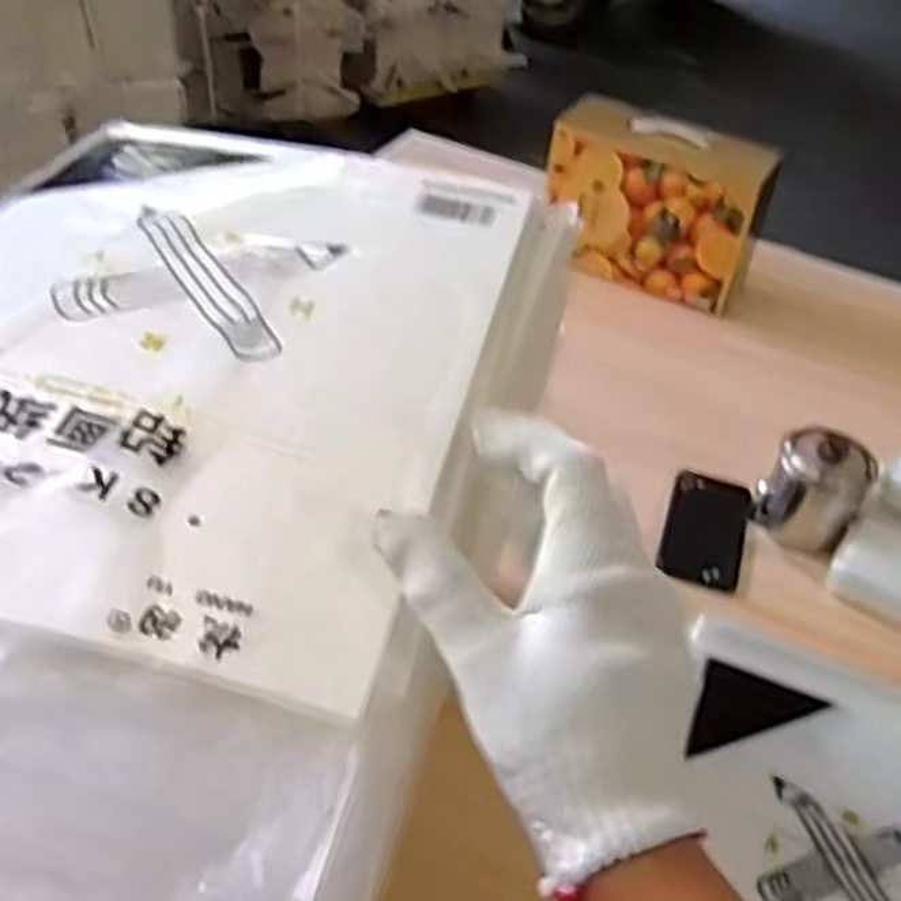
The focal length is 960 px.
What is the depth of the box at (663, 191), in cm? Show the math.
Edges: (545, 167), (759, 233)
Real span ≈ 28.5 cm
Apparent span = sqrt((759 - 545)^2 + (233 - 167)^2) = 224 px
Depth = focal length * real span / apparent span = 960 * 28.5 / 224 = 122.1 cm
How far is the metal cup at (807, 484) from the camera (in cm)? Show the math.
Edges: (845, 433), (782, 546)
Real span ≈ 12.6 cm
Apparent span = sqrt((845 - 782)^2 + (546 - 433)^2) = 129 px
Depth = focal length * real span / apparent span = 960 * 12.6 / 129 = 93.8 cm
